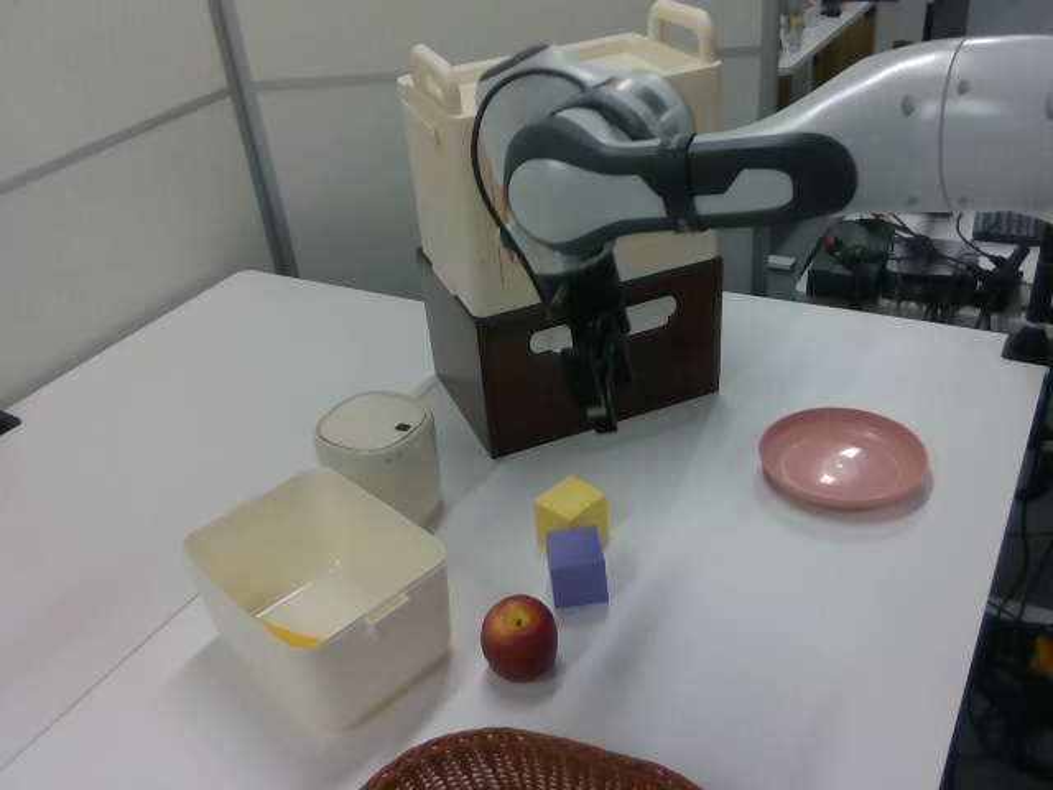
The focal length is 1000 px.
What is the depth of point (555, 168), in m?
0.711
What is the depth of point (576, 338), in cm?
91.6
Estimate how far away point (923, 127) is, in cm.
61.9
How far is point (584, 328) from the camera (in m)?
0.908
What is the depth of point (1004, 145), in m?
0.598
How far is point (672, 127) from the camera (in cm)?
77.8
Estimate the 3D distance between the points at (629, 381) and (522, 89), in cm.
33.6
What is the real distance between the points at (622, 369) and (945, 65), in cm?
46.6
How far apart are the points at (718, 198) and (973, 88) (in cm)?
16.5
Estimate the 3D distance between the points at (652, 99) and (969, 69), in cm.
23.9
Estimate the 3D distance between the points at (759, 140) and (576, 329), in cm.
30.1
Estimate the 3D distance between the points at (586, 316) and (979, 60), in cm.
39.1
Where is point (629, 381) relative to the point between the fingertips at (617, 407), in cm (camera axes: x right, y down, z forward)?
1.5, -2.6, 3.2
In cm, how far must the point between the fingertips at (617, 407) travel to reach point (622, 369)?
4.7
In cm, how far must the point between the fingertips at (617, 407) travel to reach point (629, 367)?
4.8
